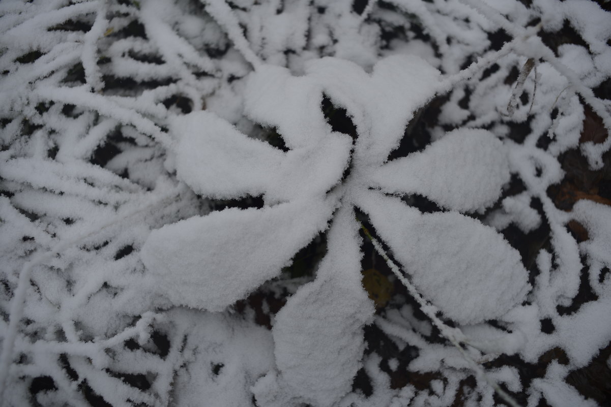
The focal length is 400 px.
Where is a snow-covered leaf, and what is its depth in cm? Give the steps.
Pixel: (220, 234)
Opposite edges: (150, 278), (331, 210)
Size in pixels = sqrt((331 - 150)**2 + (278 - 210)**2) = 193 px
Physical size ~ 10.5 cm
Depth = focal length * physical size / size in pixels = 400 * 10.5 / 193 = 21.8 cm
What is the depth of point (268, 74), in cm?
25.2
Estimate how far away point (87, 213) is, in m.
0.239
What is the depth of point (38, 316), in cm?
23.0
